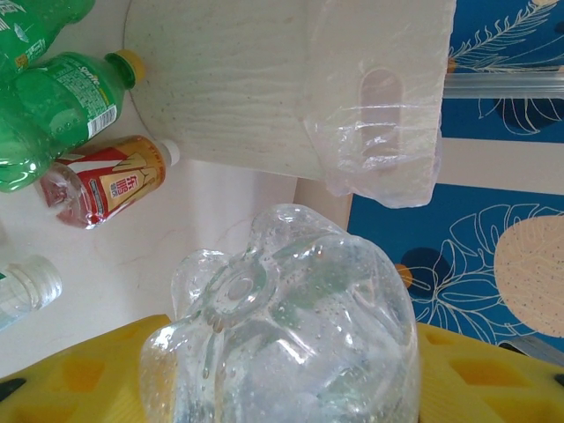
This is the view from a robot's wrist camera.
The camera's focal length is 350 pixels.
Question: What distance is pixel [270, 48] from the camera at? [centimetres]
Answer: I'd say 26.9 centimetres.

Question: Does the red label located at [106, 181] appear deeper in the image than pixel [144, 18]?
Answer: no

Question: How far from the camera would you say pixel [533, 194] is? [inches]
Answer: It's roughly 28.4 inches from the lens.

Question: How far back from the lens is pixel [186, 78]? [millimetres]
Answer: Looks like 316 millimetres.

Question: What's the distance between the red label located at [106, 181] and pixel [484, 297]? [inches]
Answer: I'd say 29.2 inches.

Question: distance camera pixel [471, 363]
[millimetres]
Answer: Roughly 70 millimetres from the viewpoint.

